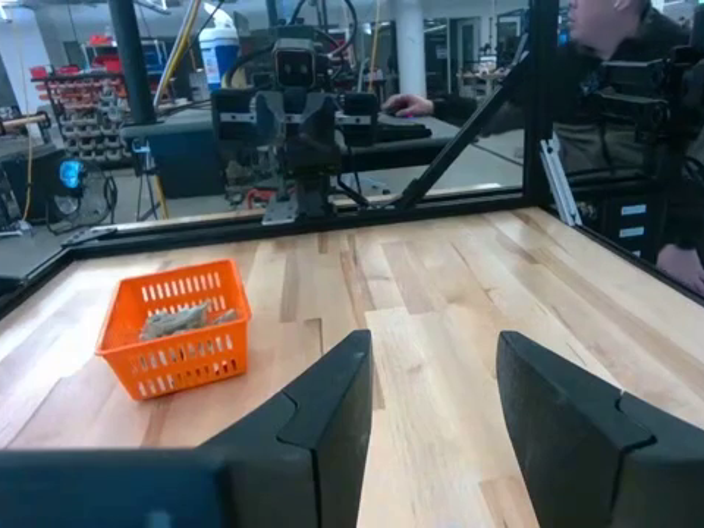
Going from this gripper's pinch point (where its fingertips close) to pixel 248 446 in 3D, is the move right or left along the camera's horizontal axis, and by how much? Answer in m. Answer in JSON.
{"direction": "left", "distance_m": 0.032}

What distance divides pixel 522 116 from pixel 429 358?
1.766ft

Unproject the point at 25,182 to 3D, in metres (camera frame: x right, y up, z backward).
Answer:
(-2.087, 0.522, -3.225)

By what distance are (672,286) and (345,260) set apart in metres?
0.371

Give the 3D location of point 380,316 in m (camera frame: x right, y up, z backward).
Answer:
(0.030, -0.053, -0.478)

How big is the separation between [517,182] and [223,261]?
0.537 meters

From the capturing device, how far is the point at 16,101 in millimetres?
3527

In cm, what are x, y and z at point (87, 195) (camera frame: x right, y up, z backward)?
(-181.3, 46.9, -342.6)

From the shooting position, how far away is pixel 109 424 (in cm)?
37.2

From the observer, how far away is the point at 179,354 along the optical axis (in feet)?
1.259

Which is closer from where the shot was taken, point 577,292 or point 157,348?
point 157,348

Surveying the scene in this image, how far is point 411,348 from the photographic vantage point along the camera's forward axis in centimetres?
42.4

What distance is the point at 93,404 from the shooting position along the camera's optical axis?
39.6 cm

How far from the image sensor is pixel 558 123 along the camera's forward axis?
74.2cm

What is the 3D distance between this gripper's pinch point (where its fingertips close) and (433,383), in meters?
0.287

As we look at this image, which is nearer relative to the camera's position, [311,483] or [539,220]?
[311,483]

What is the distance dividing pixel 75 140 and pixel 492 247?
3.585 meters

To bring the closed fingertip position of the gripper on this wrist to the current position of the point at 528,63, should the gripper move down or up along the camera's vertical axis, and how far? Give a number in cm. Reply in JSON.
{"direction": "up", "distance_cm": 32.2}

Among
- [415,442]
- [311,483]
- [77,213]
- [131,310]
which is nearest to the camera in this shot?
[311,483]

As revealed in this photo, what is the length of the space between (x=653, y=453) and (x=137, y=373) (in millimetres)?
389

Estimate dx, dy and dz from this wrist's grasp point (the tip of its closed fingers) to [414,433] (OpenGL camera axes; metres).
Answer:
(0.025, -0.101, -0.228)

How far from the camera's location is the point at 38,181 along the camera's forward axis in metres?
3.222

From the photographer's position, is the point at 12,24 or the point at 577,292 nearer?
the point at 577,292

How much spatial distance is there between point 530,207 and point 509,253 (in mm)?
184

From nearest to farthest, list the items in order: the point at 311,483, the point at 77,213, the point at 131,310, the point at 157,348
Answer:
the point at 311,483 → the point at 157,348 → the point at 131,310 → the point at 77,213

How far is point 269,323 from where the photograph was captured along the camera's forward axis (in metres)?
0.486

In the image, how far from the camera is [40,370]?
0.448 m
